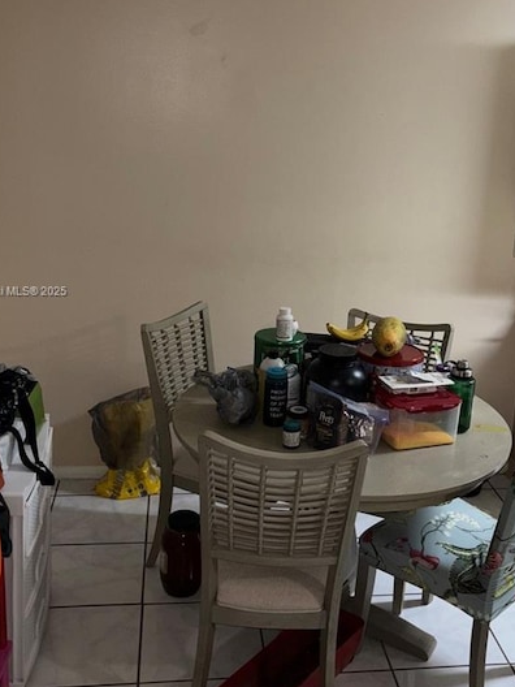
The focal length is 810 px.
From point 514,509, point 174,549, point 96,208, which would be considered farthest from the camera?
point 96,208

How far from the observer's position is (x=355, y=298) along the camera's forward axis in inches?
141

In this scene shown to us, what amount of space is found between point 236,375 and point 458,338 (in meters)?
1.52

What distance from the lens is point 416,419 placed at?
240 cm

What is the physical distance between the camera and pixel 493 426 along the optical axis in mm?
2562

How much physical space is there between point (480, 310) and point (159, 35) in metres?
1.83

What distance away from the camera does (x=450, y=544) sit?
240 centimetres

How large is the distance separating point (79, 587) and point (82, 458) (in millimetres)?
846

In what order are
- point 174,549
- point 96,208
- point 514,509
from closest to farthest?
point 514,509
point 174,549
point 96,208

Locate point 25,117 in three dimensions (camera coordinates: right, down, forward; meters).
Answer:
(-0.92, -0.90, 3.23)

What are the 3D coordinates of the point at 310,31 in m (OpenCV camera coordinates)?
(0.21, -1.27, 3.22)

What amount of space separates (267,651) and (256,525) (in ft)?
2.01

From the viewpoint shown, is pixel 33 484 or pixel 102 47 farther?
pixel 102 47

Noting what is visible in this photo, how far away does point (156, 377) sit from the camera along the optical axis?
2.92 metres

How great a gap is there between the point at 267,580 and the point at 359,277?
66.7 inches

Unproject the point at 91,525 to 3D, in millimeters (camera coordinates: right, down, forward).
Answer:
(-658, 721, 3339)

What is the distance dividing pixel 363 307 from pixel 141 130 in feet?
4.00

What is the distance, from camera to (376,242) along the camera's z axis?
3506mm

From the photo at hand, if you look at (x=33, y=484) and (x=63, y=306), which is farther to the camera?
(x=63, y=306)

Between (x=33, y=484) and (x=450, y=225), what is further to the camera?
(x=450, y=225)

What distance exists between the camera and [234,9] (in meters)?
3.17

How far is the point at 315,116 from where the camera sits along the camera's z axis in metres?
3.33

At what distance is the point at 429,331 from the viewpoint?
3.10 metres
